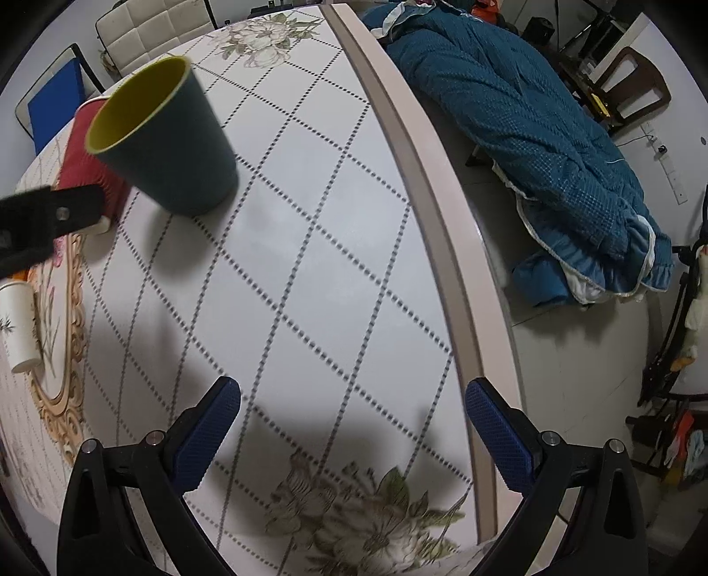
Operator: What's the distance to the blue quilt seen at (531, 133) from the camera position? No need to be exact.
Robot: approximately 56 cm
Operator: Where along the depth axis is pixel (467, 468), counting from the camera? No need to be exact.
Robot: approximately 16 cm
Operator: How far are pixel (359, 376) and the blue quilt seen at (531, 133) from each other? No need to be exact.
Robot: approximately 86 cm
Operator: please estimate depth for pixel (529, 248)
No need to be exact.
Robot: approximately 94 cm
Operator: closest to cam between pixel (514, 93) and pixel (359, 376)?
Robot: pixel (359, 376)
Operator: How far away does pixel (348, 164) sit from the point where this was shot? No need to be exact.
Robot: approximately 18 cm
Operator: does pixel (162, 304) exceed 10 cm in distance from the camera
Robot: yes
